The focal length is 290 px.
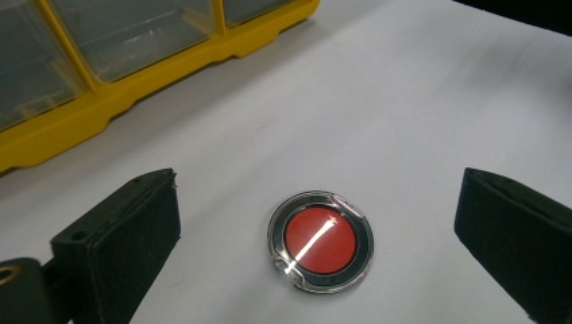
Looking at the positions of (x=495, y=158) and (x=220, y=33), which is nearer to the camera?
(x=495, y=158)

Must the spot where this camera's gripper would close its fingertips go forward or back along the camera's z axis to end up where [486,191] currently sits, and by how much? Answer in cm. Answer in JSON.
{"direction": "back", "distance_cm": 3.4}

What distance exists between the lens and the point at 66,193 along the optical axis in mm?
190

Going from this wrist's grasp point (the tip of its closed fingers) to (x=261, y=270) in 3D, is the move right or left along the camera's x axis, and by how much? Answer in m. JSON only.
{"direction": "left", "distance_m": 0.024}

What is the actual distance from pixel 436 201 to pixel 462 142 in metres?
0.068

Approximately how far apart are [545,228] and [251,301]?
132 mm

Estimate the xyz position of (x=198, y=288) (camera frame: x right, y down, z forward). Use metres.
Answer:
(-0.047, 0.068, 0.157)

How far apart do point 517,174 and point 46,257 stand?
31.4 centimetres

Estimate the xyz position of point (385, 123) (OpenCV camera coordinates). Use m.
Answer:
(0.082, -0.032, 0.244)

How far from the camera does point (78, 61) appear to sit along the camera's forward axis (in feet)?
0.626

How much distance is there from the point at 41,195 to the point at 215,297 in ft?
0.444

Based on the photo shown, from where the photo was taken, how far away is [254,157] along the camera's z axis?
21.5 centimetres

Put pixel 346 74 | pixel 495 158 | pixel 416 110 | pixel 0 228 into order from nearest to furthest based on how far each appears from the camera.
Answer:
pixel 0 228
pixel 495 158
pixel 416 110
pixel 346 74

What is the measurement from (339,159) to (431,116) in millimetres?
99

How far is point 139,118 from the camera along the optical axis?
9.28 inches

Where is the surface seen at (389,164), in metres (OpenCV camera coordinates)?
(0.076, 0.001, 0.217)

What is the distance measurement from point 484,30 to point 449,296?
1.107 ft

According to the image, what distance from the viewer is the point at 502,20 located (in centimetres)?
36.8

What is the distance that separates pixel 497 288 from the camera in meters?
0.163

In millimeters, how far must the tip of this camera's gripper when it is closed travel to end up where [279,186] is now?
88

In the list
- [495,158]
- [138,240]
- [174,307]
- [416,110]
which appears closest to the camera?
[138,240]

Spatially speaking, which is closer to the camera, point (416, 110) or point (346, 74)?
point (416, 110)

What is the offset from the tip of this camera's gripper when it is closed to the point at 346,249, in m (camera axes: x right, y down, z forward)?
(0.024, 0.042, 0.053)

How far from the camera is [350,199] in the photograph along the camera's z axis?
0.197m

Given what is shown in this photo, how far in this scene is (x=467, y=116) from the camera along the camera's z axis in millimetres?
253

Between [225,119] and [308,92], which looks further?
[308,92]

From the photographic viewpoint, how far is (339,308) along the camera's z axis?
15.4 cm
